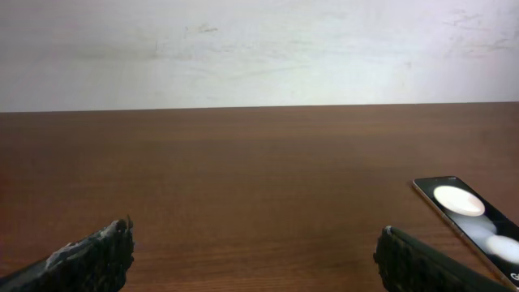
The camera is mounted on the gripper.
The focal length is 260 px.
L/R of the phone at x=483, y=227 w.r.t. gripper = Right.
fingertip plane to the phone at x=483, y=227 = 16.3 cm.
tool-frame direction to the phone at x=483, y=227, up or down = Down.
